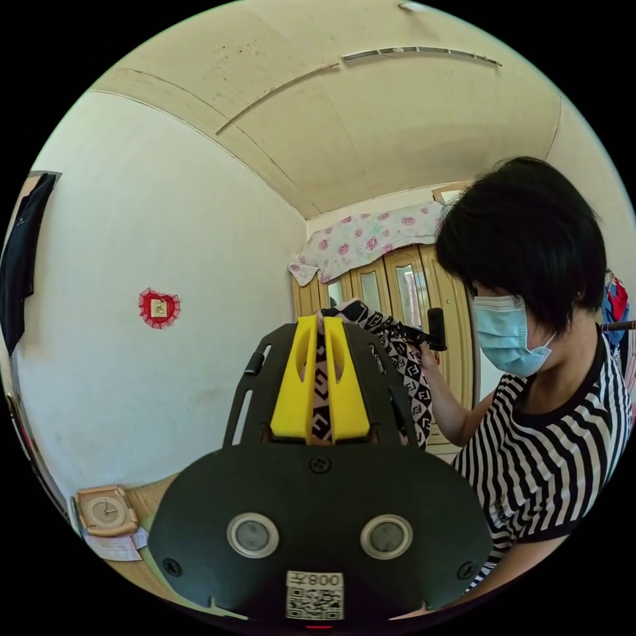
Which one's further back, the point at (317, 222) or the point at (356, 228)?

point at (317, 222)

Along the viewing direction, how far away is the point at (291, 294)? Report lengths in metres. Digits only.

2.29

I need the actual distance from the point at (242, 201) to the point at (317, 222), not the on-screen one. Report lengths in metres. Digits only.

1.25

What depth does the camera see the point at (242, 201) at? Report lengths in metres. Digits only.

1.63

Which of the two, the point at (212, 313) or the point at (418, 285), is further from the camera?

point at (418, 285)

